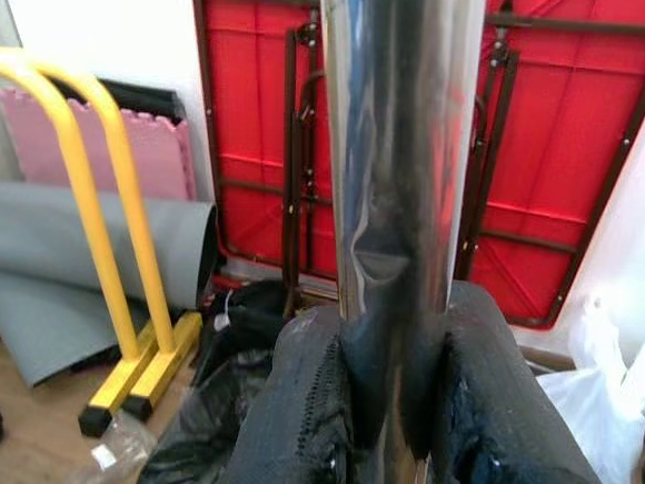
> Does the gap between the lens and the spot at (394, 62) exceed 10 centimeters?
Nope
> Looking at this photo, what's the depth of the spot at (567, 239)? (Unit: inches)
35.3 inches
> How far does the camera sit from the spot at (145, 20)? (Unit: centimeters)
103.5 centimeters
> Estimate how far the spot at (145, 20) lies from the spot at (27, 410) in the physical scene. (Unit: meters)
0.927 meters
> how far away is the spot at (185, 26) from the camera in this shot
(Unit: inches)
39.6 inches
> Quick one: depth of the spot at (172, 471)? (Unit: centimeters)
70.7 centimeters
